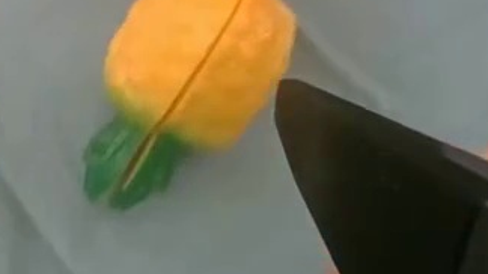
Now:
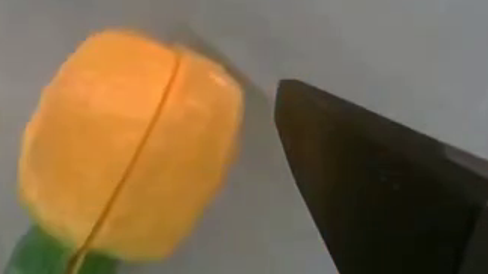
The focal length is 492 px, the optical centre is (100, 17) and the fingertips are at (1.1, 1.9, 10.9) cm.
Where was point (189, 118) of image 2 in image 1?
[253, 28]
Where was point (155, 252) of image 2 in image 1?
[216, 135]
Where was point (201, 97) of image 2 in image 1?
[263, 14]
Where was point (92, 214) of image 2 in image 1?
[170, 92]
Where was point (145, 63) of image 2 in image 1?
out of view
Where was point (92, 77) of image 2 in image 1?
out of view
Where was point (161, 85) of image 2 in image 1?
[233, 1]
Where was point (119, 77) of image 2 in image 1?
out of view
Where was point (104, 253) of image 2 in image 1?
[174, 131]
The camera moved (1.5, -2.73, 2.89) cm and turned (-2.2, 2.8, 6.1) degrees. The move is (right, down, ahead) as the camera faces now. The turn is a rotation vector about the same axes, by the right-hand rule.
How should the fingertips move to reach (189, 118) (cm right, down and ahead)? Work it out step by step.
Same point in image 1: (253, 28)
Lens distortion: small
Corrected for the turn = (253, 28) rotated by (2.2, -2.8, -6.1) degrees = (226, -6)
Shift in y = -6 − 118 = -124 px
Pixels from centre = -6 − 17 = -23 px
Depth = (focal length × move down − pixels from centre × move ahead) ÷ shift = (492 × (-2.73) − (-23) × 2.89) ÷ (-124) = (-1343.16 − (-66.47)) ÷ (-124) = -1276.69 ÷ (-124) = 10.3 cm
Right of the camera = (x − centre x) × depth ÷ focal length = (189 − 100) × 10.3 ÷ 492 = 1.9 cm
Down from the camera = (y − centre y) × depth ÷ focal length = (118 − 17) × 10.3 ÷ 492 = 2.1 cm
From the fingertips = (right, down, depth) − fingertips = (1.9, 2.1, 10.3) − (1.1, 1.9, 10.9) = (0.8, 0.2, -0.6) cm
Between the fingers? yes
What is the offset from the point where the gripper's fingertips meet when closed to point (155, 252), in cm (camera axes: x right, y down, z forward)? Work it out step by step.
Same point in image 1: (216, 135)
Lens distortion: small
Corrected for the turn = (216, 135) rotated by (2.2, -2.8, -6.1) degrees = (201, 103)
Shift in y = 103 − 252 = -149 px
Pixels from centre = 103 − 17 = 86 px
Depth = (focal length × move down − pixels from centre × move ahead) ÷ shift = (492 × (-2.73) − 86 × 2.89) ÷ (-149) = (-1343.16 − 248.54) ÷ (-149) = -1591.7 ÷ (-149) = 10.7 cm
Right of the camera = (x − centre x) × depth ÷ focal length = (155 − 100) × 10.7 ÷ 492 = 1.2 cm
Down from the camera = (y − centre y) × depth ÷ focal length = (252 − 17) × 10.7 ÷ 492 = 5.1 cm
From the fingertips = (right, down, depth) − fingertips = (1.2, 5.1, 10.7) − (1.1, 1.9, 10.9) = (0.1, 3.2, -0.2) cm
Between the fingers? no
